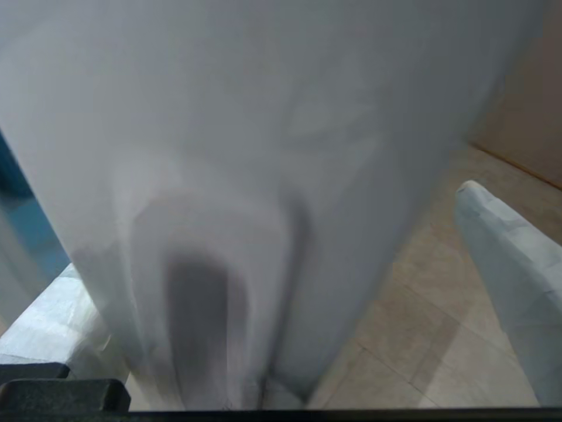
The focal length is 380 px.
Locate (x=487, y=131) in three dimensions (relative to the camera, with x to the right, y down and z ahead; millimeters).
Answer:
(1079, -415, 1984)

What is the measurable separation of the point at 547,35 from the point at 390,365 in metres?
1.52

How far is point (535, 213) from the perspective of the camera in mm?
1792

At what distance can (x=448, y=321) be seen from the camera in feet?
4.55

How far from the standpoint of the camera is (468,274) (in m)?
1.53

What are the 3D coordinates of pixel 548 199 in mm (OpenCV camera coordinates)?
(1321, -56, 1866)

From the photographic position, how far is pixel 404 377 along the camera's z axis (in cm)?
124.5

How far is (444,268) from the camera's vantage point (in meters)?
1.53

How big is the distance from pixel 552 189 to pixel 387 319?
4.059ft

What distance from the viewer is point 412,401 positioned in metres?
1.20

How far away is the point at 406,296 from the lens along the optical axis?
143.9 cm

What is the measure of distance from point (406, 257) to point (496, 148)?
0.93m

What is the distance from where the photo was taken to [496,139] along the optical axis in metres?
1.98

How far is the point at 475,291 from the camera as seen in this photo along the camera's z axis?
1.48 metres

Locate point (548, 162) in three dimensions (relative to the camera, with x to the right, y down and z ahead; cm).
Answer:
(133.2, -24.3, 188.0)
